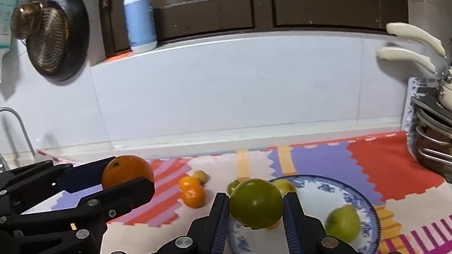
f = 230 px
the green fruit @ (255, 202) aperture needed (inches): 1.1
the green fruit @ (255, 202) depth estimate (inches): 4.3
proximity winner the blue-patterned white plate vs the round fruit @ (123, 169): round fruit
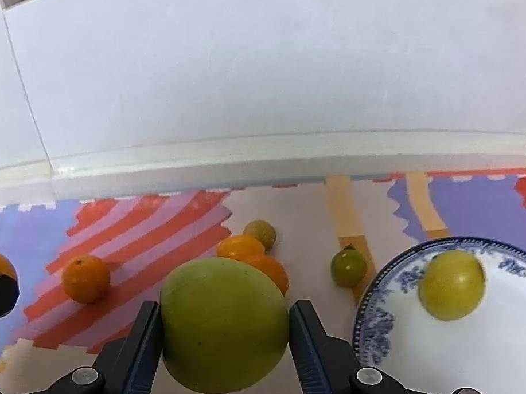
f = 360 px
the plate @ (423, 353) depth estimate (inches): 7.7
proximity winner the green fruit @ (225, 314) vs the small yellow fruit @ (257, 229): green fruit
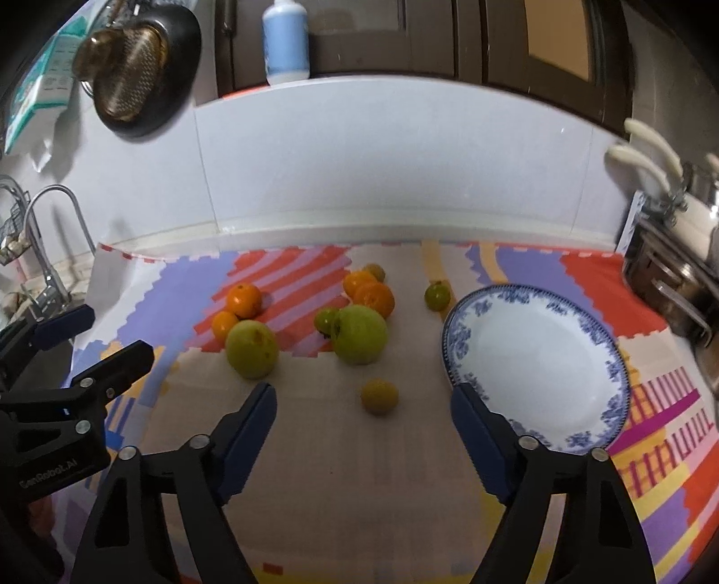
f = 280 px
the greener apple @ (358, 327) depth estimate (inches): 8.5
